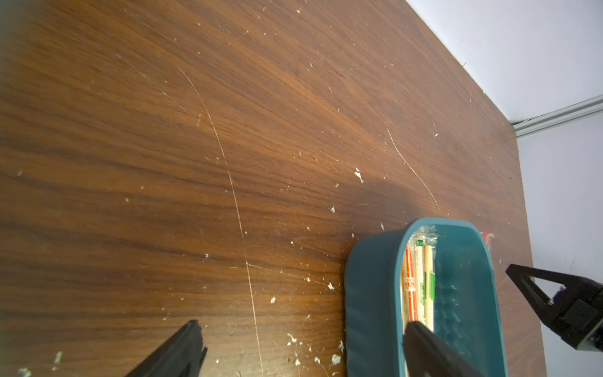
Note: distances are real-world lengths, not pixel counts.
### How far is the spot at (97, 176) to the spot at (324, 40)?
About 9.4 inches.

### Between the spot at (330, 43) and the spot at (547, 336), which is nearer the lens?
The spot at (330, 43).

### Based on this photo, what's the distance between the spot at (164, 92) and the spot at (200, 139)?
About 1.4 inches.

### what depth is the spot at (200, 139) at
About 5.9 inches.

### Can you tell how far the spot at (164, 92) is from the camera?
About 5.6 inches.

### Work out how far the spot at (324, 40) is from the camera's viewpoint.
About 9.2 inches.

